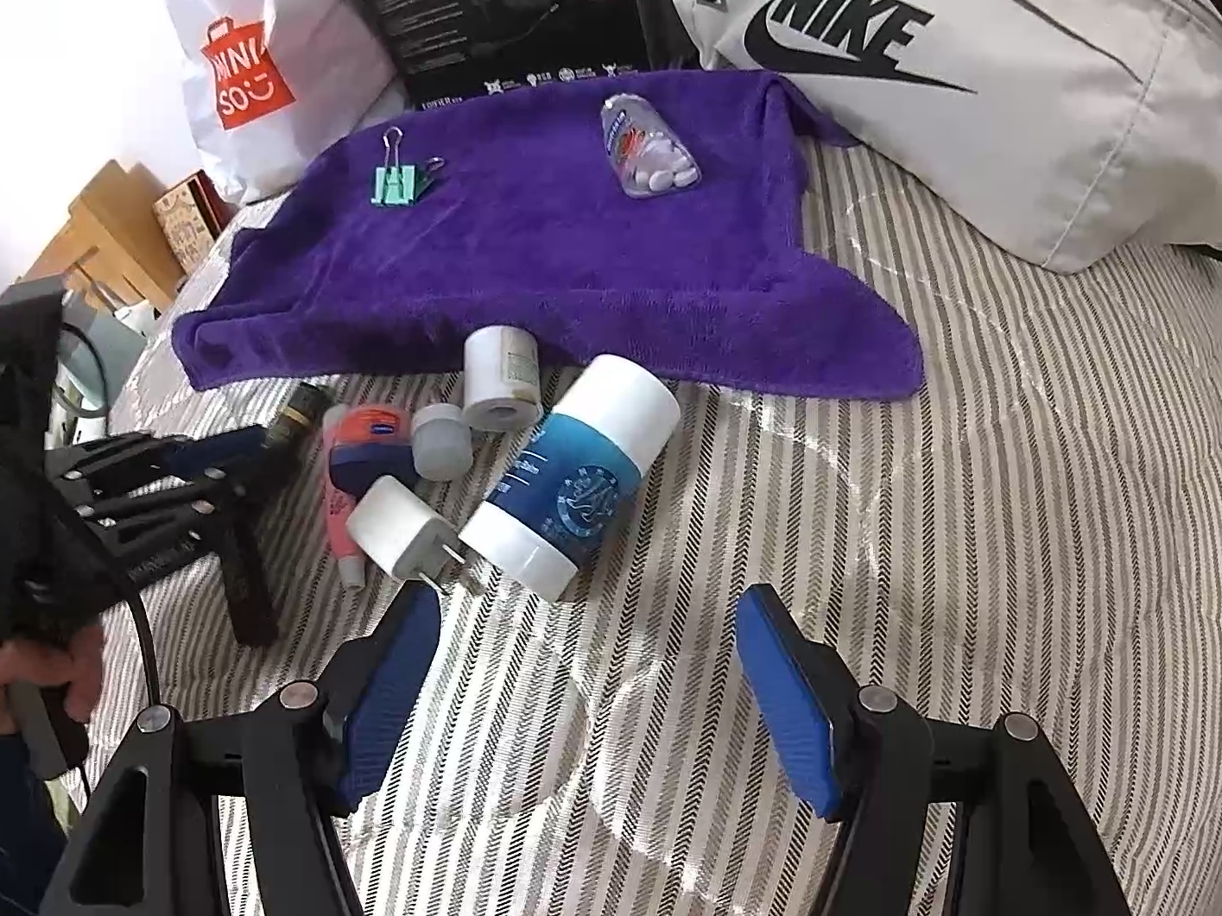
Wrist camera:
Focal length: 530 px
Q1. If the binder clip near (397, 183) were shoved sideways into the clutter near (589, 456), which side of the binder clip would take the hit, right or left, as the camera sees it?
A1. right

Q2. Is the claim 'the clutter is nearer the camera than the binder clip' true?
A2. yes

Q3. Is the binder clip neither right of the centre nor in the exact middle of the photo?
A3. yes

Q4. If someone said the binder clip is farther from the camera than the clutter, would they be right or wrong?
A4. right

